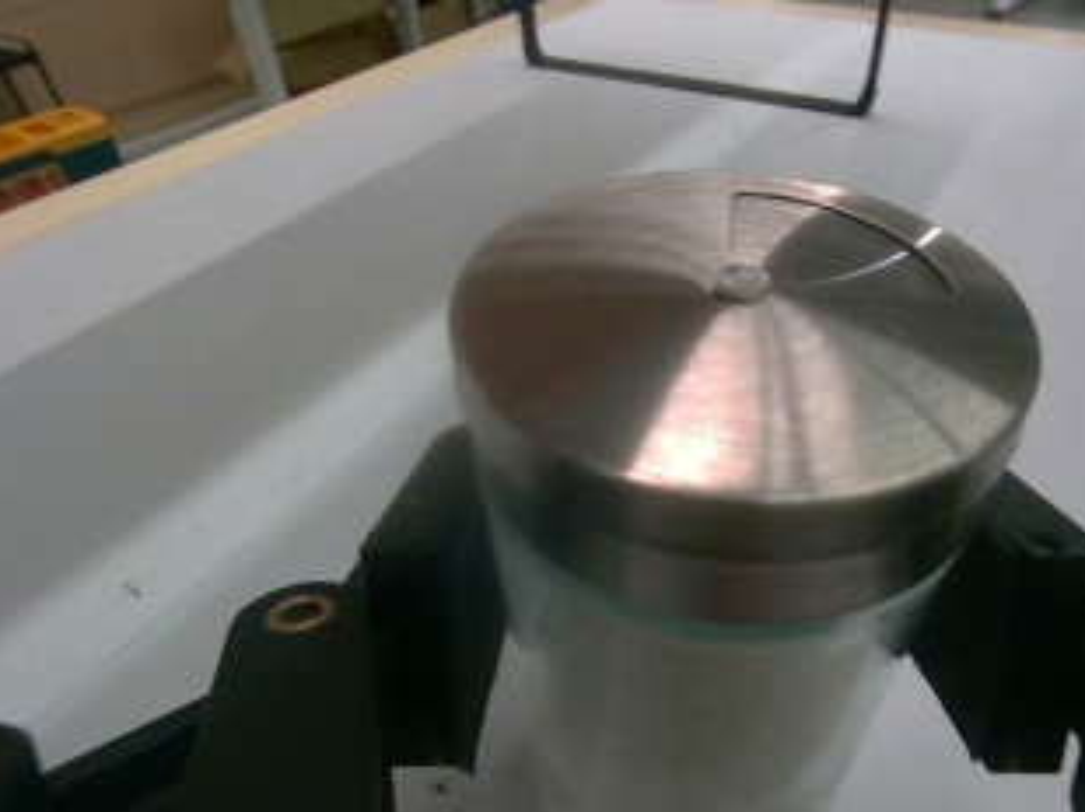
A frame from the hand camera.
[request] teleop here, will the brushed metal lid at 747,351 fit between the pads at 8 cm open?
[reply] Yes.
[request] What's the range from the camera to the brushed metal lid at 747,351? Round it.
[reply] Maybe 7 cm.
